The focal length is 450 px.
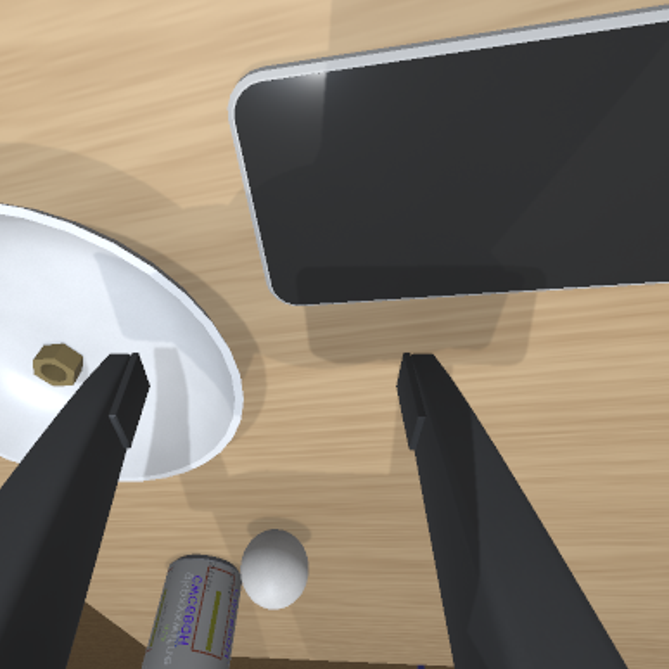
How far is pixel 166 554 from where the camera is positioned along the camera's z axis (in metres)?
0.32

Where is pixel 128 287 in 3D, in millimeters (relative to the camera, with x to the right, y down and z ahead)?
(-73, -17, 152)

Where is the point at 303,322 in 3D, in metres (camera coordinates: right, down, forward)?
(-0.012, -0.005, 0.169)

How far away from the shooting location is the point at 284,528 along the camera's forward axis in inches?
11.25

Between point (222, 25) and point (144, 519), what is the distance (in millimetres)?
282

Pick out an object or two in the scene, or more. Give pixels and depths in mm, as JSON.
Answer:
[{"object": "can", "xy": [191, 638], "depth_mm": 281}, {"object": "ball", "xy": [273, 569], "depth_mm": 257}, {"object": "bowl", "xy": [19, 296], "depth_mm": 155}, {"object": "phone", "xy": [517, 158], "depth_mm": 117}, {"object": "nut", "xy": [61, 358], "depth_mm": 168}]

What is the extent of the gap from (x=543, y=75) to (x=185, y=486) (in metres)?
0.25

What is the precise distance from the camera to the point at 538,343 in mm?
175

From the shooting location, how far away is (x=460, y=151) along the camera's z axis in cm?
11.6

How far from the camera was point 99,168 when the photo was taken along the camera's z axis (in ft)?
0.41

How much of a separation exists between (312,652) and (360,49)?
51.7 centimetres

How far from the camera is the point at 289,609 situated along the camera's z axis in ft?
1.26

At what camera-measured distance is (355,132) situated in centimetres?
11.2

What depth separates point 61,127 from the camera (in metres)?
0.12
